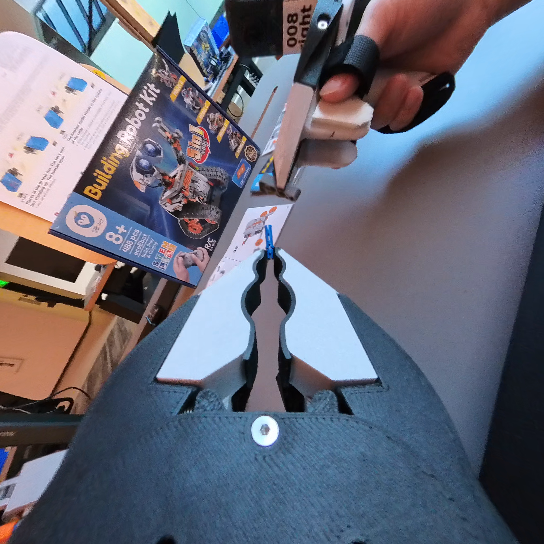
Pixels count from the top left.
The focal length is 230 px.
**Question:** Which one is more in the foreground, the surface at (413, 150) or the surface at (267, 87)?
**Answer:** the surface at (413, 150)

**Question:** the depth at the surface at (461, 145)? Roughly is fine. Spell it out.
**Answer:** nineteen centimetres

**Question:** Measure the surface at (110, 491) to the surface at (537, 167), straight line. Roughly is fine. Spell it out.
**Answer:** twenty-five centimetres

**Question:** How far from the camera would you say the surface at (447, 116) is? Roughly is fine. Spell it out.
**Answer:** twenty-one centimetres

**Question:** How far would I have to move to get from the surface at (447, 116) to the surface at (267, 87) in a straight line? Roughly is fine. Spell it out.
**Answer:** sixty-two centimetres

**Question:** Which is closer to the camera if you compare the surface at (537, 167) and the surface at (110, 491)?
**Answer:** the surface at (110, 491)

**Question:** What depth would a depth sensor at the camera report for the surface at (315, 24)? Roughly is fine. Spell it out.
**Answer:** fourteen centimetres

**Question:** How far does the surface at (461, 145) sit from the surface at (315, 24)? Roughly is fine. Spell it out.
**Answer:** fourteen centimetres

